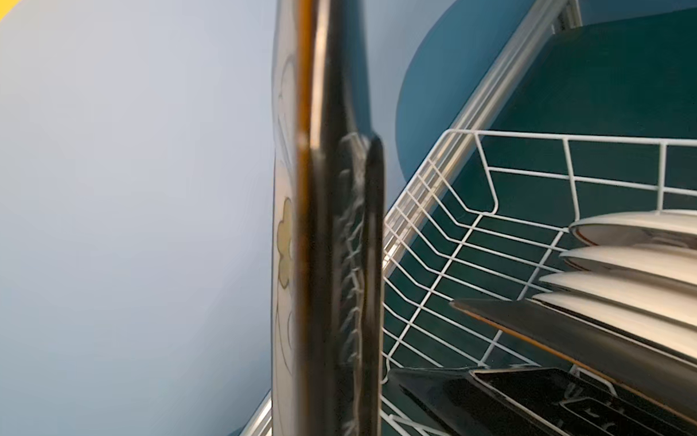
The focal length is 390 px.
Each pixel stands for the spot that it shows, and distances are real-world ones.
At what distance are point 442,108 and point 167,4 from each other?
38.6 centimetres

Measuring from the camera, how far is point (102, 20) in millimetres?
339

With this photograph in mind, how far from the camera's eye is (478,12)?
614mm

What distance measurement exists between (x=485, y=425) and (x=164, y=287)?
1.114 feet

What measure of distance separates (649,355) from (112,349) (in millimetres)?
441

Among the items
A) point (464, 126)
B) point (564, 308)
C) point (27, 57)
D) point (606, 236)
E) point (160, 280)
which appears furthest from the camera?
point (464, 126)

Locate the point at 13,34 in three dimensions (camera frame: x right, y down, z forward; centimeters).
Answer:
(-25.4, -12.8, 30.7)

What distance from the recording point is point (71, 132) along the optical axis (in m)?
0.336

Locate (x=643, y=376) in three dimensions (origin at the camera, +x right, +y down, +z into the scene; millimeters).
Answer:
(139, 70, 175)

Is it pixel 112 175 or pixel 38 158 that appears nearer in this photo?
pixel 38 158

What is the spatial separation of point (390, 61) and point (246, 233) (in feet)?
0.931

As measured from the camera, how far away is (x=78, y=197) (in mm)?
344

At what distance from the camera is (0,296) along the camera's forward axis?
319 mm

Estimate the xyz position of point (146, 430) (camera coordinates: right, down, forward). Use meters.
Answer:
(-0.230, 0.226, 0.411)

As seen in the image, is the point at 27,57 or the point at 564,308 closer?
the point at 564,308

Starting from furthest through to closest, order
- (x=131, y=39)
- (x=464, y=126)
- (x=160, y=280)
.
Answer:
(x=464, y=126) → (x=160, y=280) → (x=131, y=39)

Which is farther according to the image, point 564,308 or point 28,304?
point 28,304

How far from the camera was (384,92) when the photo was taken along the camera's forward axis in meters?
0.534

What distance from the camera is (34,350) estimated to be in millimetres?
339

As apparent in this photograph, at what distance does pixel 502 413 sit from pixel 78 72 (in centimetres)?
39.8

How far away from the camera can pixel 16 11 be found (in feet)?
1.007

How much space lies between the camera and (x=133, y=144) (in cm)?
36.5

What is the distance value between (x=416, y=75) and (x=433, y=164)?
12.9 cm
